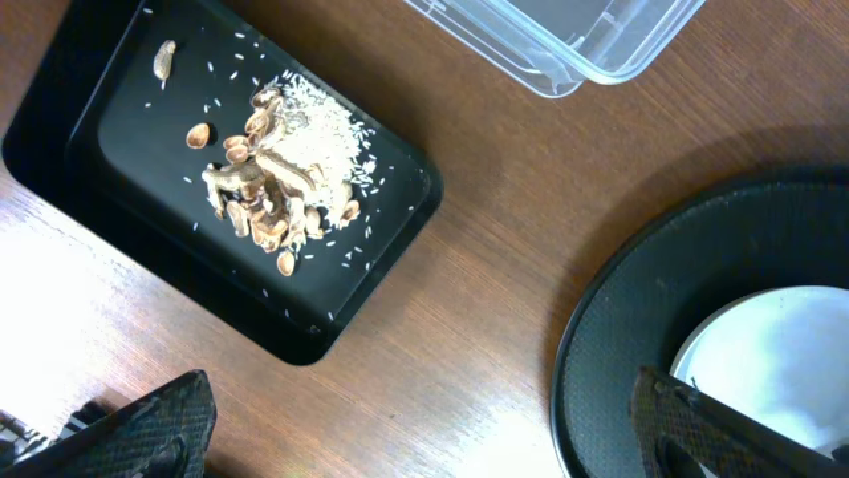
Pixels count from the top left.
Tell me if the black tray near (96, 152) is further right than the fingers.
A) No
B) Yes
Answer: A
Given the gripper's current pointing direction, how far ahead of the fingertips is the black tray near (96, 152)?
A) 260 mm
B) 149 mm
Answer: A
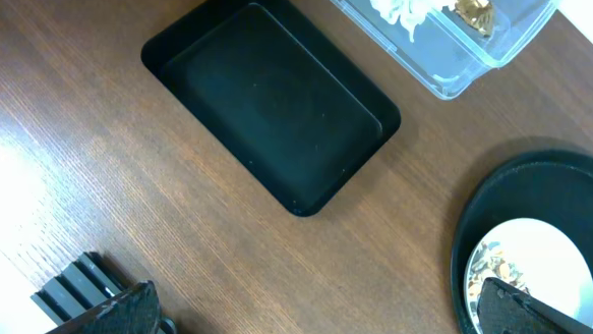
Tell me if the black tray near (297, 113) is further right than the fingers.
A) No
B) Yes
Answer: A
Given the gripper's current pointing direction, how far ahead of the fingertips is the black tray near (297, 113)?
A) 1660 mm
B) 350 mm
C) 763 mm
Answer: B
